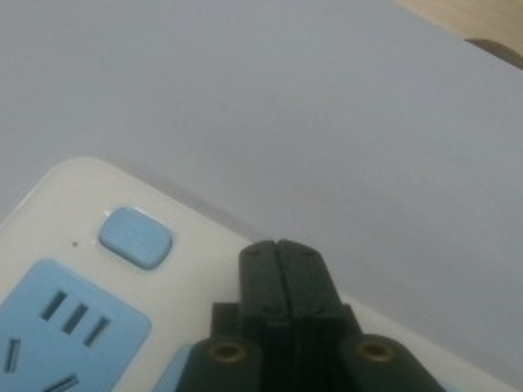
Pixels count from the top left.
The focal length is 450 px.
The blue switch appears at a camera distance of 0.117 m.
The actual length of the blue switch is close to 0.019 m.
The physical width of the blue switch comes out to 0.013 m.
The vector from the blue switch seen at (133,237) to the blue socket seen at (52,343) has a length of 0.032 m.
The blue socket is at a depth of 0.106 m.
